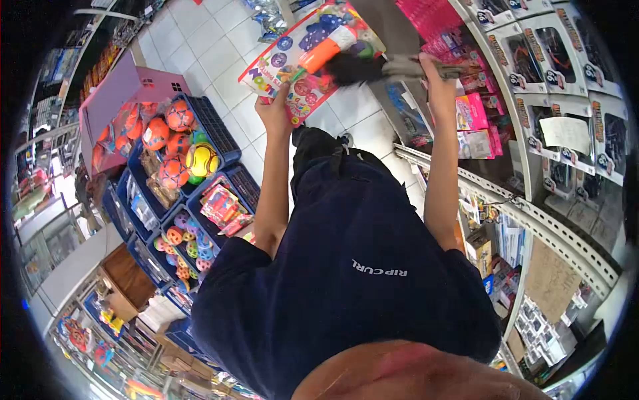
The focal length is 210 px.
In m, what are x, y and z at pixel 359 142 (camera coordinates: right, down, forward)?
(0.217, -0.388, 1.317)

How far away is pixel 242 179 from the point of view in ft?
4.192

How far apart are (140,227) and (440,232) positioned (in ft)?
6.994

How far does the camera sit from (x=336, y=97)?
4.023 feet

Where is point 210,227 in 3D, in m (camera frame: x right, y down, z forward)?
(-0.835, 0.192, 1.303)

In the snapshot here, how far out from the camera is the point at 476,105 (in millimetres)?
428

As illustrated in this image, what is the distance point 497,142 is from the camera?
47.5cm

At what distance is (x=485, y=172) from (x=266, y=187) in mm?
889

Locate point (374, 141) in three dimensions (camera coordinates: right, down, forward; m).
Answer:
(0.334, -0.412, 1.349)

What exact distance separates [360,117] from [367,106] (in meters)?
0.097

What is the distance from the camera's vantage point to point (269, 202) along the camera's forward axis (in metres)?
0.403

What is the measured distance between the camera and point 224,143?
3.815 ft

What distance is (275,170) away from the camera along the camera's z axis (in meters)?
0.400

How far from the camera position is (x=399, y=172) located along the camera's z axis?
1346 mm

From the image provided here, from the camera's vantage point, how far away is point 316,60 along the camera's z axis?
1.095ft

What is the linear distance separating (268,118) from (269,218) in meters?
0.202

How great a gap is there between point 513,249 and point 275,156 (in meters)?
1.122
